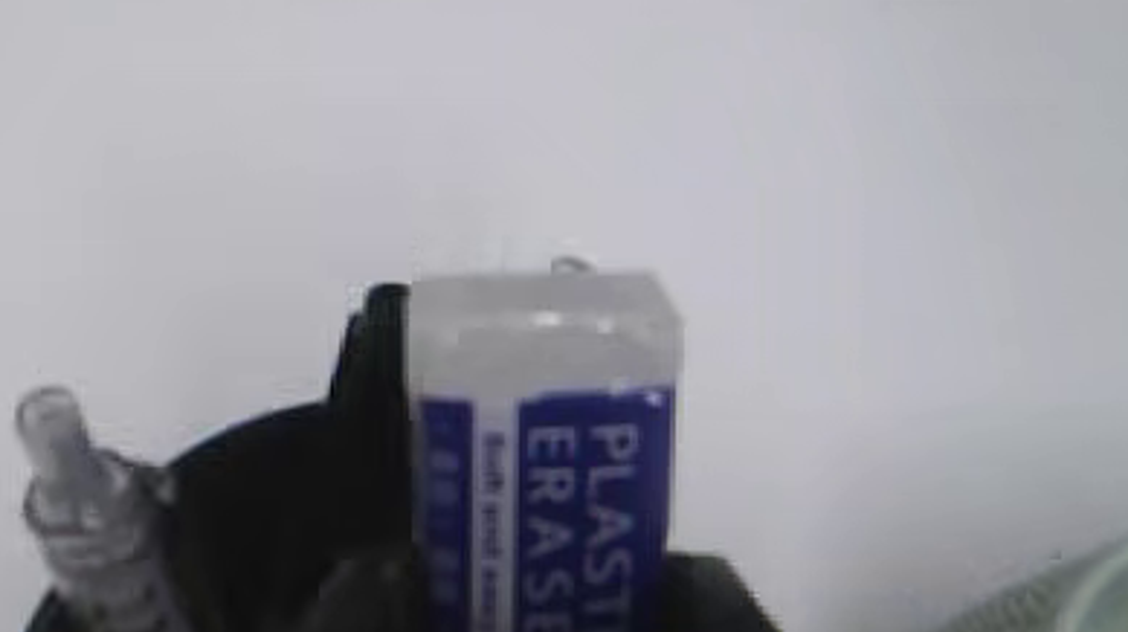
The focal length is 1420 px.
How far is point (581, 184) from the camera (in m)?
0.307
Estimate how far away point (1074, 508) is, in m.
0.311
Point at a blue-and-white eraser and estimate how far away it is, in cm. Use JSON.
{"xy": [543, 566], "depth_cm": 10.4}
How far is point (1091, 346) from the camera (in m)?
0.328
